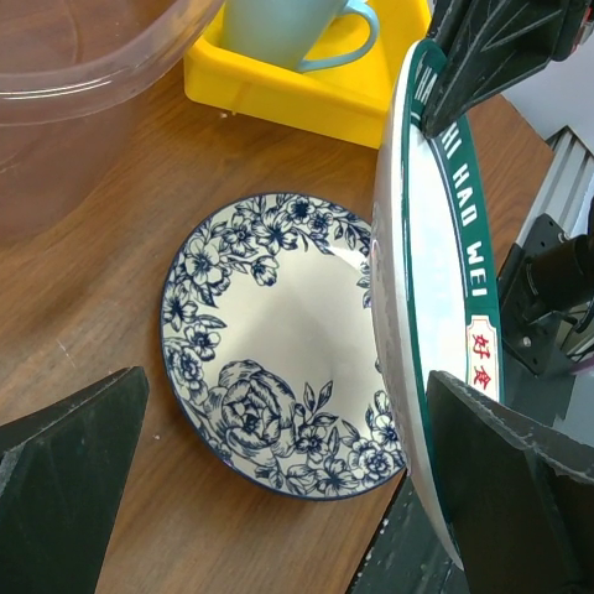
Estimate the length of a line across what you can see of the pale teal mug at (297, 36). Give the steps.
Physical size ≈ 12.2 cm
Edge pixels: (223, 36), (378, 36)
Size in pixels = 378 - 223 = 155 px
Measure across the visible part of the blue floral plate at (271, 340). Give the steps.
Physical size ≈ 20.1 cm
Edge pixels: (252, 195), (296, 496)
Size in pixels = √((296 - 252)² + (496 - 195)²) = 304 px
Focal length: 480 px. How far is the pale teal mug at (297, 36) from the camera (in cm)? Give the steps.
Distance from the camera = focal length × physical size / size in pixels = 480 × 12.2 / 155 = 37.8 cm
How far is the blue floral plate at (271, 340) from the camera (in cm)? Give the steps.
Distance from the camera = focal length × physical size / size in pixels = 480 × 20.1 / 304 = 31.7 cm
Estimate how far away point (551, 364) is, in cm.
46.7
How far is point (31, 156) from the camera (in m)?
0.302
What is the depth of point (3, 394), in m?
0.252
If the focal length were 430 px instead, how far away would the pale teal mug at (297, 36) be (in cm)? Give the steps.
Distance from the camera = focal length × physical size / size in pixels = 430 × 12.2 / 155 = 33.8 cm
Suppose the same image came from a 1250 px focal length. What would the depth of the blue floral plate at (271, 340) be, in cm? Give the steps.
Distance from the camera = focal length × physical size / size in pixels = 1250 × 20.1 / 304 = 82.6 cm
